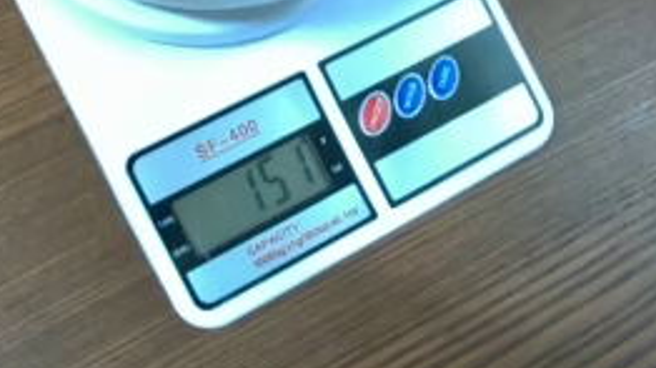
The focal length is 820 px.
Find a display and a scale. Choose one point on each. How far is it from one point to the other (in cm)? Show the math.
Display: pixel (271, 186), depth ≈ 26.9 cm
Scale: pixel (294, 121), depth ≈ 27.3 cm
Gap in the image plane ≈ 2.3 cm
Depth gap = 27.3 - 26.9 = 0.4 cm
Distance = √(gap in the image plane² + depth gap²) = √(2.3² + 0.4²) = 2.3 cm
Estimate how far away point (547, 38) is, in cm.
31.8
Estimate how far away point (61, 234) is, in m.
0.274
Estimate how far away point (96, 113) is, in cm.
26.1
